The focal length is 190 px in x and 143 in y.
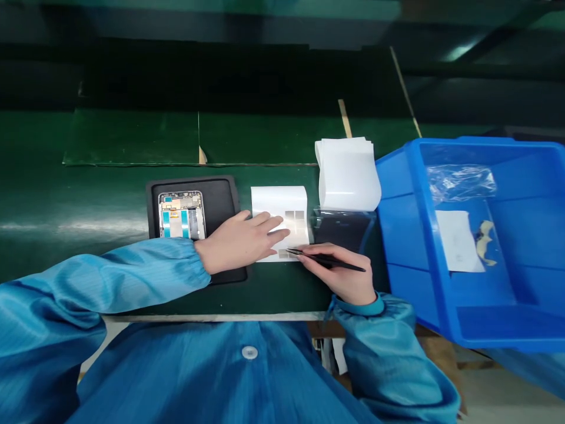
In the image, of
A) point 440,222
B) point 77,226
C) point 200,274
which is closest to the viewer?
point 200,274

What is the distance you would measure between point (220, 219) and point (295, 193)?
0.152 metres

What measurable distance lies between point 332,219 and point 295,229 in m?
0.065

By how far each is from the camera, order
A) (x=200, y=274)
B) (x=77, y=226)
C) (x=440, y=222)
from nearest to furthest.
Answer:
(x=200, y=274), (x=77, y=226), (x=440, y=222)

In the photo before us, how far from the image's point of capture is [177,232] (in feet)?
0.927

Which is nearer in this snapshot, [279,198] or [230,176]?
[230,176]

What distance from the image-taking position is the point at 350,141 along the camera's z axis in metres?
0.398

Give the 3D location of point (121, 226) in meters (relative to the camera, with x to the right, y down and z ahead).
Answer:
(-0.276, 0.034, 0.264)

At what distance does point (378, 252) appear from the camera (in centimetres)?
41.8

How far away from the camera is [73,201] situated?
0.809 feet

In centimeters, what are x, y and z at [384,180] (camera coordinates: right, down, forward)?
(17.2, -7.5, 39.4)

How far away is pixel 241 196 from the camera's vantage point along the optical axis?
350 mm

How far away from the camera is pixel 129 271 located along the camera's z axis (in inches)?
6.59

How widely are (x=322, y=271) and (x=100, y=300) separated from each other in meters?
0.291

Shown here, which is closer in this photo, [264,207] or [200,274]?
[200,274]

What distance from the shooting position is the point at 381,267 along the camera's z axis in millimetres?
415

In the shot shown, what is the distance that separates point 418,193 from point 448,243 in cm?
18.1

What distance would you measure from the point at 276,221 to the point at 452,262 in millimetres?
336

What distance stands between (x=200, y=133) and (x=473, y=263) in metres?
0.585

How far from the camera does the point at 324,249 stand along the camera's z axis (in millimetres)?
312

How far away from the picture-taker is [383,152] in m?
0.424

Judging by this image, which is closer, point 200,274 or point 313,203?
point 200,274

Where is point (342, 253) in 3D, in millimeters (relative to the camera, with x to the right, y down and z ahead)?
(81, 78, 306)
